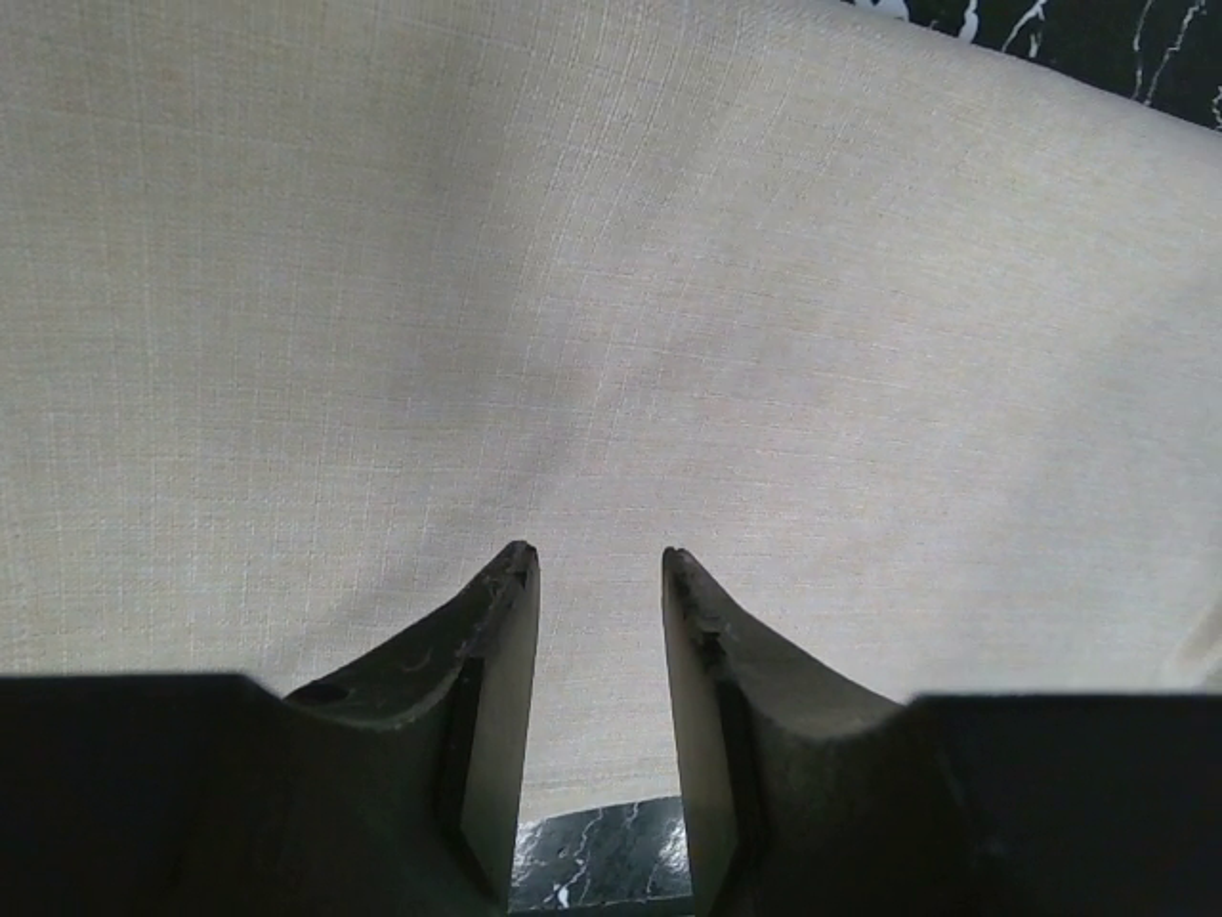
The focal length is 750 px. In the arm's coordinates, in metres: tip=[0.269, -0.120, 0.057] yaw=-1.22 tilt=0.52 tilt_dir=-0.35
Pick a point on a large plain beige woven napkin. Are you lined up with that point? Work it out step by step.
Large plain beige woven napkin: pixel (825, 297)
Going straight down, the gripper lands at: (540, 458)
Error right in the picture ≈ 0.078 m
Error up in the picture ≈ 0.036 m
Picture right, in the arm's axes = (cos(yaw), sin(yaw)) = (cos(-1.22), sin(-1.22)) = (0.344, -0.939)
Picture up, in the arm's axes = (-sin(yaw), cos(yaw)) = (0.939, 0.344)
Move = error right * picture right + error up * picture up = 0.078 * (0.344, -0.939) + 0.036 * (0.939, 0.344) = (0.061, -0.061) m
Target = tip + move = (0.269, -0.120) + (0.061, -0.061) = (0.330, -0.181) m
Length of the move = sqrt(0.061^2 + (-0.061)^2) = 0.086 m
Lined up (within 0.02 m)? 0.086 >= 0.02, so no
